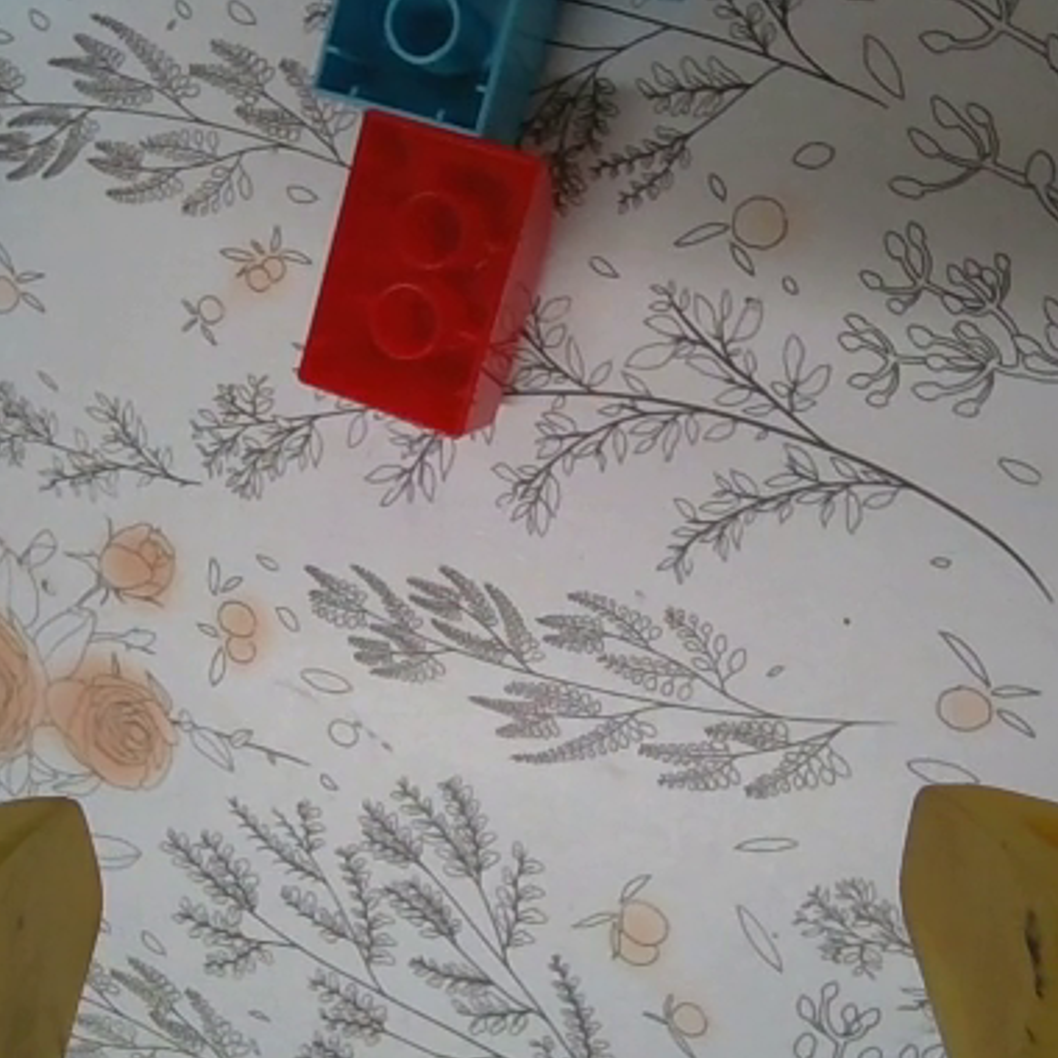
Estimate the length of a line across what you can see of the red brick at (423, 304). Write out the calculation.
Actual size ≈ 4.8 cm
Endpoints: (395, 416), (468, 136)
Apparent size = √((468 − 395)² + (416 − 136)²) = 289 px
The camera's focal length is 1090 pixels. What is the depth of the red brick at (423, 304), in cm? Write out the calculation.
Depth = focal length × actual size ÷ apparent size = 1090 × 4.8 ÷ 289 = 18.1 cm
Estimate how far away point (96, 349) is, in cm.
23.0
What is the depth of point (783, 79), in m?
0.181
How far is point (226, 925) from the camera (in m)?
0.238
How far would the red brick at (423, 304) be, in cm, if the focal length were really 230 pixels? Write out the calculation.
Depth = focal length × actual size ÷ apparent size = 230 × 4.8 ÷ 289 = 3.8 cm
